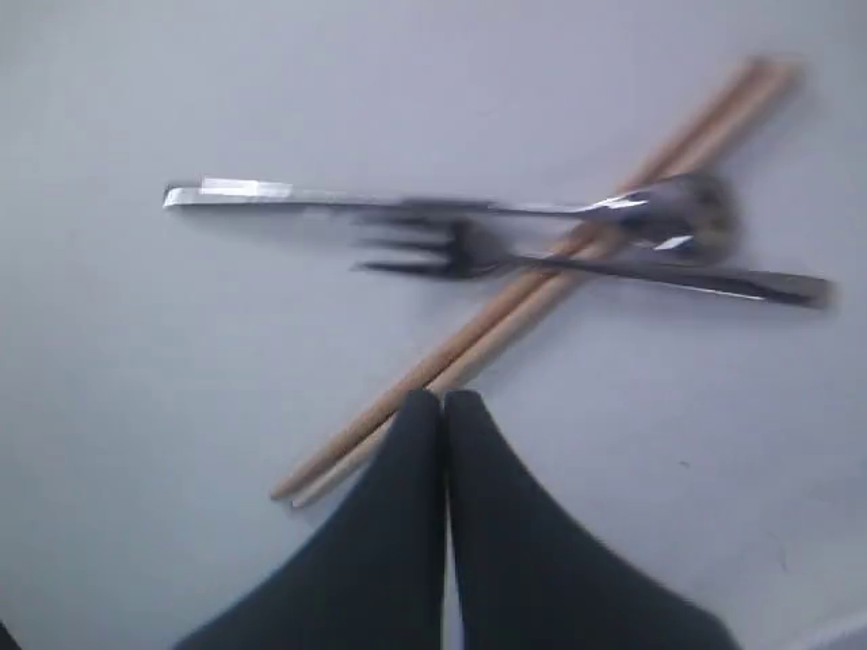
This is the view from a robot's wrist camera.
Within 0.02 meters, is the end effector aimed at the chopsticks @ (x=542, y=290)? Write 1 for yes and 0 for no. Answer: 0
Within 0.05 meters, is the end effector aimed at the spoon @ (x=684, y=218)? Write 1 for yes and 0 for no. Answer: 0
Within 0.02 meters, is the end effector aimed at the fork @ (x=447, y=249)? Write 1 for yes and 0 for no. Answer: 1
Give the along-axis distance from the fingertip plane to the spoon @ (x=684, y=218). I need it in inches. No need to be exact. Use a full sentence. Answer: The along-axis distance from the fingertips to the spoon @ (x=684, y=218) works out to 5 inches.
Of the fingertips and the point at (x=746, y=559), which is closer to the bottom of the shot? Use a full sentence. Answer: The point at (x=746, y=559) is nearer the bottom of the shot than the fingertips.
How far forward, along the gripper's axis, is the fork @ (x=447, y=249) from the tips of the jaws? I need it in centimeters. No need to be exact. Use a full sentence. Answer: The approach depth from the fingertips to the fork @ (x=447, y=249) is about 13 centimeters.
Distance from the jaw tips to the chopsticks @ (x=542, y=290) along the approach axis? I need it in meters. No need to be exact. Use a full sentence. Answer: Depth-wise, along the approach, the chopsticks @ (x=542, y=290) lies in front of the fingers by 0.12 meters.
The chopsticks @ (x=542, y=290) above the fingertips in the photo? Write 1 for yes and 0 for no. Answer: 1.
